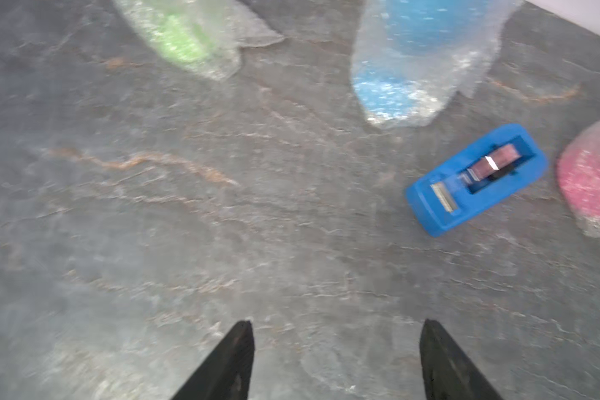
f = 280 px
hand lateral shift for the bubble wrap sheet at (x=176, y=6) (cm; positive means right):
-13.9
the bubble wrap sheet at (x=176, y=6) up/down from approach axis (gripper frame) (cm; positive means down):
-10.2
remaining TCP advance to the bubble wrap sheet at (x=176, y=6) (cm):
21.6
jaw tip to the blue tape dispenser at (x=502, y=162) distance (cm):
21.2
